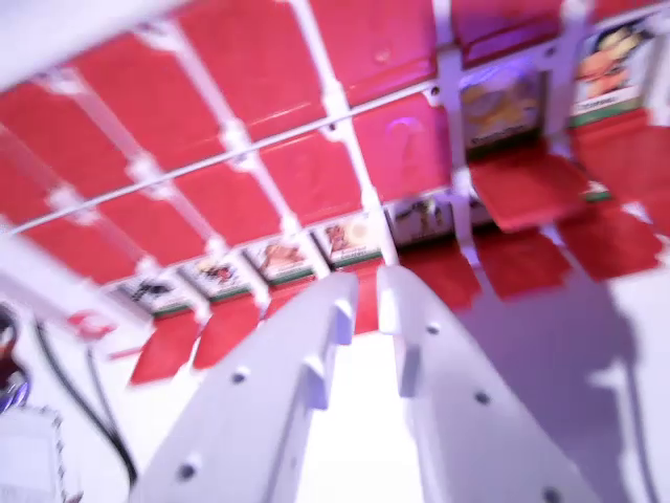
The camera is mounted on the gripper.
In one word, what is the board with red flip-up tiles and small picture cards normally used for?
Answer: Playing
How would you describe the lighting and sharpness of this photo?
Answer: The photo is brightly lit with washed-out white areas, and it looks soft and blurry.
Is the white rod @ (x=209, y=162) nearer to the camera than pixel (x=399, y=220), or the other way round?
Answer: the white rod @ (x=209, y=162)
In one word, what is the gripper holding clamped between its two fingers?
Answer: Nothing
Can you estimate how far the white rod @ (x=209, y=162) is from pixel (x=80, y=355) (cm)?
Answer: 17.3 centimeters
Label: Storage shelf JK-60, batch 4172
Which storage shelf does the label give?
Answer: The label gives storage shelf JK-60.
